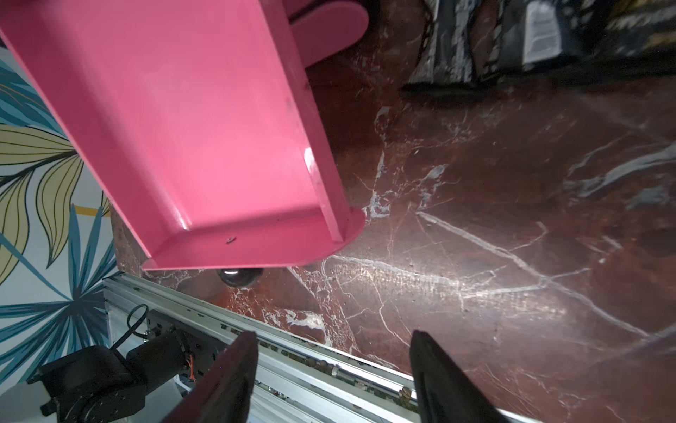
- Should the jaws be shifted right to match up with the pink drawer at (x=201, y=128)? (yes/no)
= no
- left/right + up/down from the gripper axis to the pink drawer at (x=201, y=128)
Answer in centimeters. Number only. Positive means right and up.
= (-8.3, 6.3)
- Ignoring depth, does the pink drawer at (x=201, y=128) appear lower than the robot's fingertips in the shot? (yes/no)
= no
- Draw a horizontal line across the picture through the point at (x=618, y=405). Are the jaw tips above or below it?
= above
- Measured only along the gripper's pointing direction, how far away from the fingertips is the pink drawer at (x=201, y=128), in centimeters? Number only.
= 9.0
